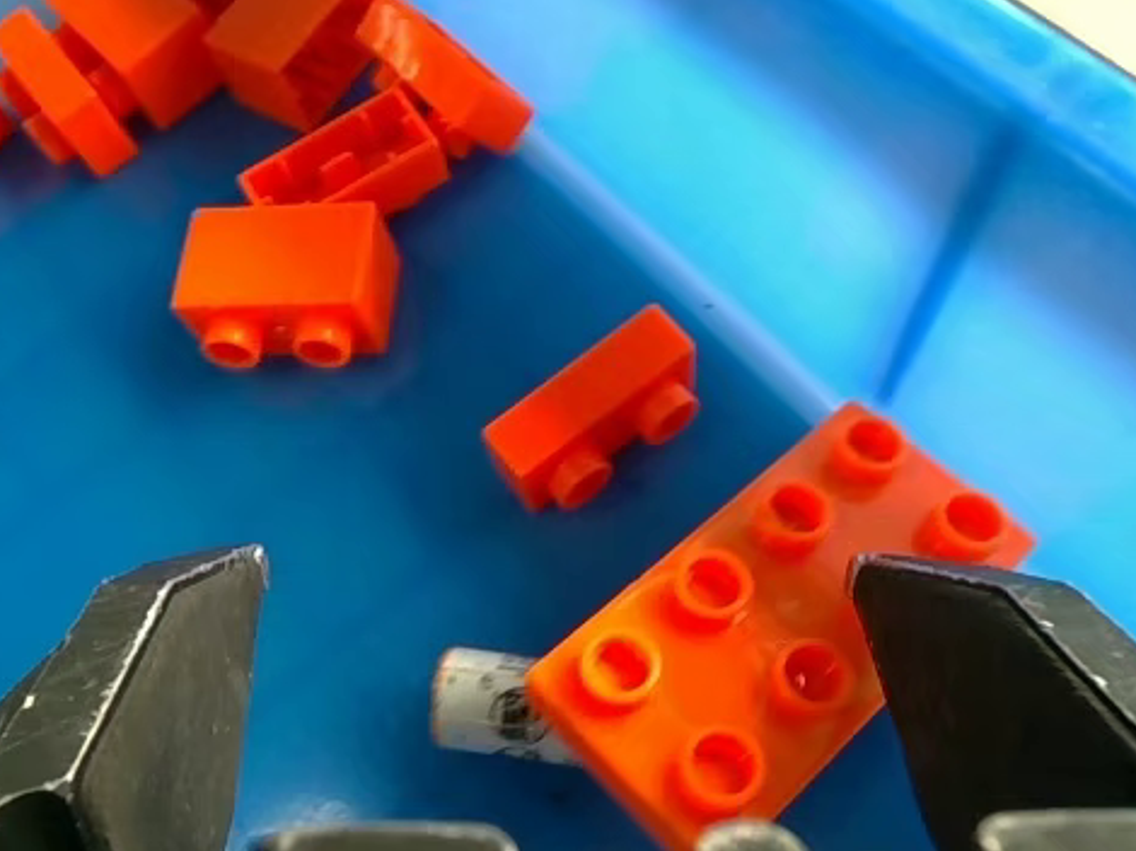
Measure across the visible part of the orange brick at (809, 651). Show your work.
True size ≈ 3.0 cm
Edges: (695, 532), (872, 717)
Apparent size = sqrt((872 - 695)^2 + (717 - 532)^2) = 256 px
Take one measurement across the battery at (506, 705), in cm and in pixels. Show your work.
True size ≈ 1.3 cm
Edges: (500, 752), (514, 654)
Apparent size = sqrt((514 - 500)^2 + (752 - 654)^2) = 99 px
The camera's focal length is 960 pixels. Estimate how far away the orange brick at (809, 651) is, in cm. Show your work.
Depth = focal length * true size / apparent size = 960 * 3.0 / 256 = 11.2 cm
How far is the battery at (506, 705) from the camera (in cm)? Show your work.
Depth = focal length * true size / apparent size = 960 * 1.3 / 99 = 12.6 cm
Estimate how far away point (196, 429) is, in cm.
16.6
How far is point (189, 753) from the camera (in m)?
0.077
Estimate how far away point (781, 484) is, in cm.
11.8
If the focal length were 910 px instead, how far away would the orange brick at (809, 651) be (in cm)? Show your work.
Depth = focal length * true size / apparent size = 910 * 3.0 / 256 = 10.7 cm
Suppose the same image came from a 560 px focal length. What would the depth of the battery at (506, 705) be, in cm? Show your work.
Depth = focal length * true size / apparent size = 560 * 1.3 / 99 = 7.4 cm
